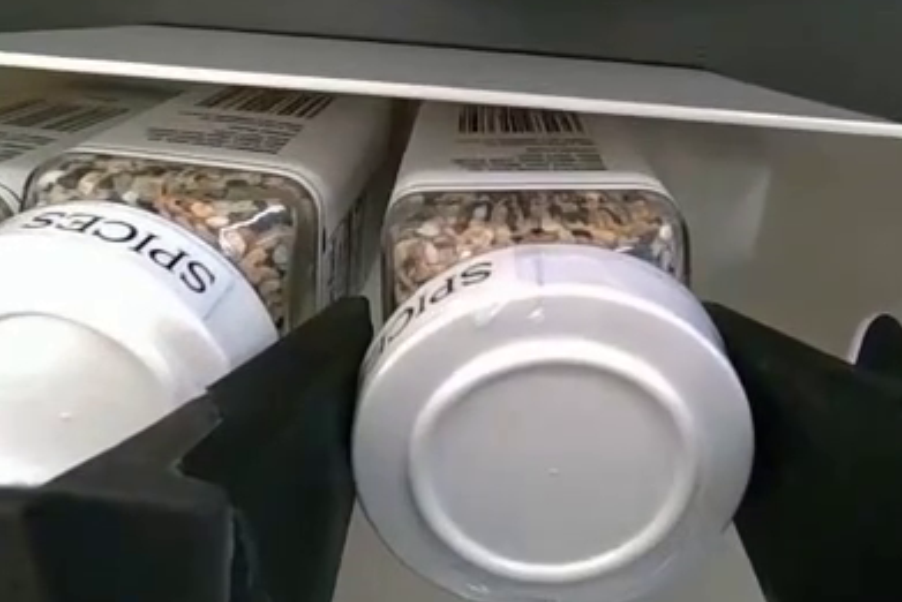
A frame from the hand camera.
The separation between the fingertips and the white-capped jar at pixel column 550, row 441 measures 3.0 centimeters.
